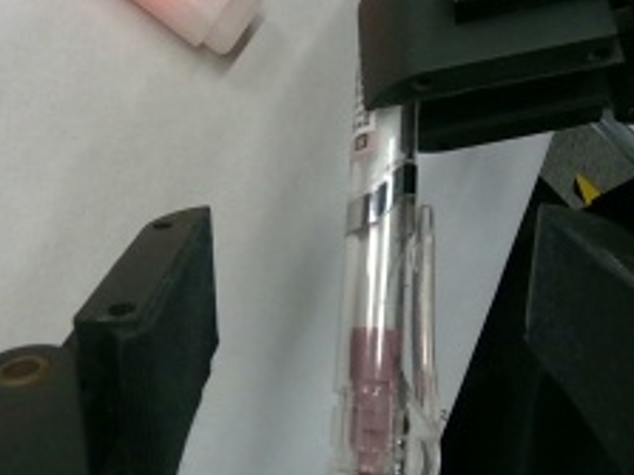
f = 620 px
between the spot at pixel 484,186 and the spot at pixel 422,12 which is further from camera
The spot at pixel 484,186.
camera to the spot at pixel 530,442 distance pls
About 19.6 centimetres.
Q: distance between the spot at pixel 291,4 and the spot at pixel 422,12?
About 9.6 centimetres.
How far does the spot at pixel 245,223 lie from the point of view of this shot?
About 16.5 centimetres.
does the camera sit more than 7 centimetres from the spot at pixel 234,297
(yes/no)
Yes.
